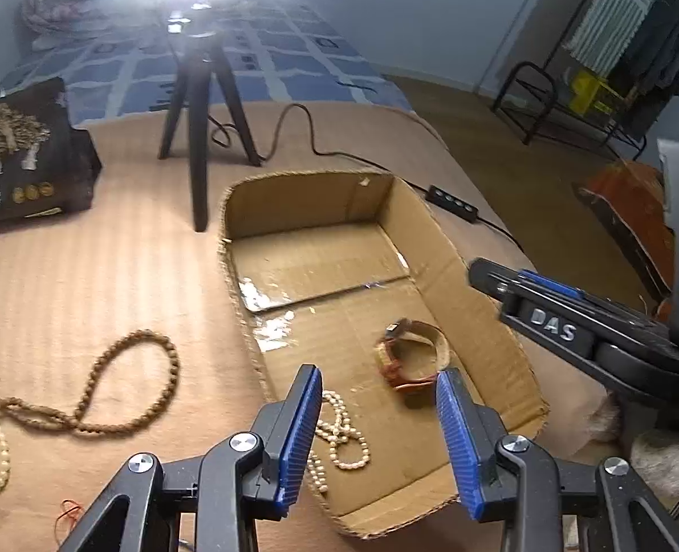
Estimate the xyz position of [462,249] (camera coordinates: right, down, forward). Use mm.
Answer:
(136, -30, 376)

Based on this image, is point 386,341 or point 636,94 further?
point 636,94

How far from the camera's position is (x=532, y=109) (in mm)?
1935

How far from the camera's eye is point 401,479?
0.692 ft

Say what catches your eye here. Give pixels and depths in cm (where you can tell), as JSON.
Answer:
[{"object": "open cardboard box", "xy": [490, 326]}, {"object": "red cord", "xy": [69, 511]}, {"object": "black tripod", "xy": [199, 98], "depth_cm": 25.6}, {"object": "cream bead necklace", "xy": [341, 434]}, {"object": "black printed bag", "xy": [5, 155]}, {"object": "red-strapped watch", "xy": [410, 354], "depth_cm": 27.5}]

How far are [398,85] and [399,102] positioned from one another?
1128 millimetres

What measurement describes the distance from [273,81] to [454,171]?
0.361 meters

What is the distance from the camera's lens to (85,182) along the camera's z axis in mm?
279

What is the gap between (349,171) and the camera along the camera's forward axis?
1.001ft

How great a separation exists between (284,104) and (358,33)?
127.2 centimetres

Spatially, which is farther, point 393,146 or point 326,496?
point 393,146

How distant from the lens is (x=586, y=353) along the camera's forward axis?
0.320 feet

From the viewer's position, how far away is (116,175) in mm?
329

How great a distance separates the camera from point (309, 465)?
0.200m

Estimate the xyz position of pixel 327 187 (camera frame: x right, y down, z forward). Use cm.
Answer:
(-1.2, -7.9, 30.9)

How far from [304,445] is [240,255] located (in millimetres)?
228

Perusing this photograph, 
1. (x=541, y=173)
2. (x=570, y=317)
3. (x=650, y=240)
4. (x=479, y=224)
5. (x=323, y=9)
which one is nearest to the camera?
(x=570, y=317)

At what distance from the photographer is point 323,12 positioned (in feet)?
4.080
